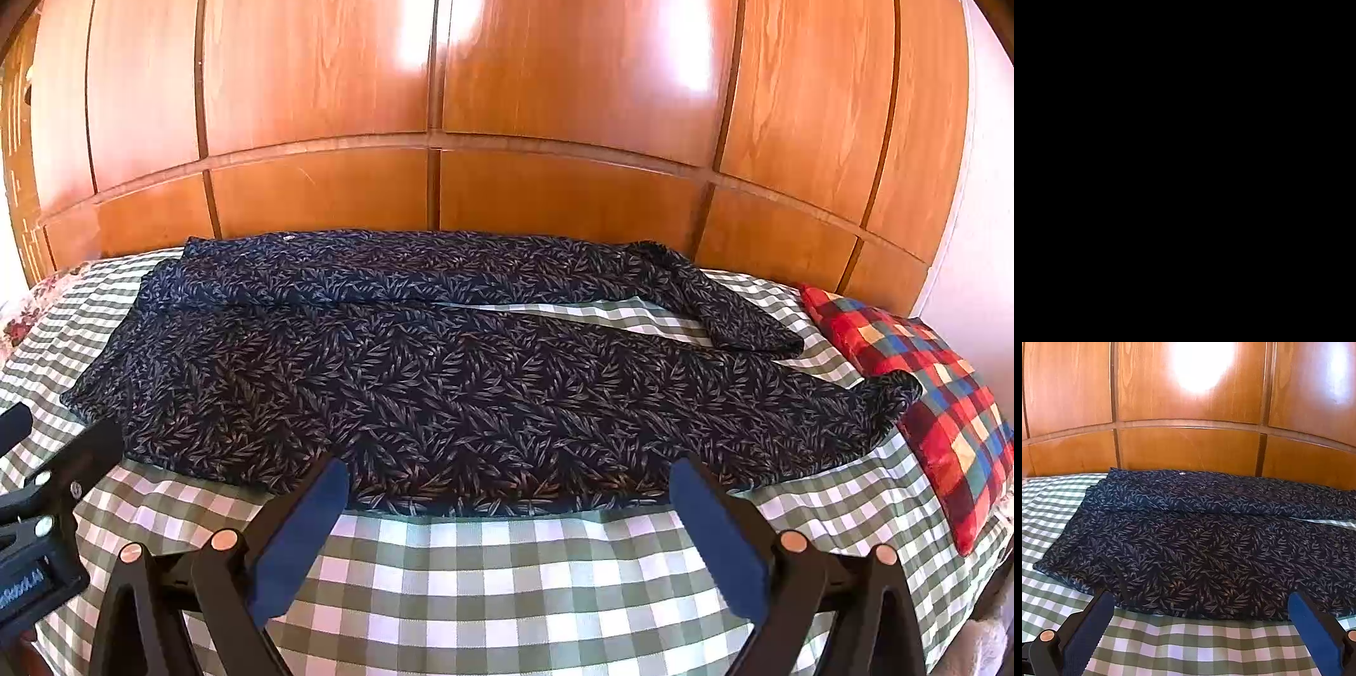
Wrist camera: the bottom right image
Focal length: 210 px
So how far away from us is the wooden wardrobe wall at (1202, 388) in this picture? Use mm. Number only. 444
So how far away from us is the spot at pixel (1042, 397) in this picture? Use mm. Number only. 484
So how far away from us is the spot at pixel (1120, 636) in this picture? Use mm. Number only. 178
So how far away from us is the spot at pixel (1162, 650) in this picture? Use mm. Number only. 167
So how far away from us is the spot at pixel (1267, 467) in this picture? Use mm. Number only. 512
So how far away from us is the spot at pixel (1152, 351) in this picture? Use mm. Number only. 408
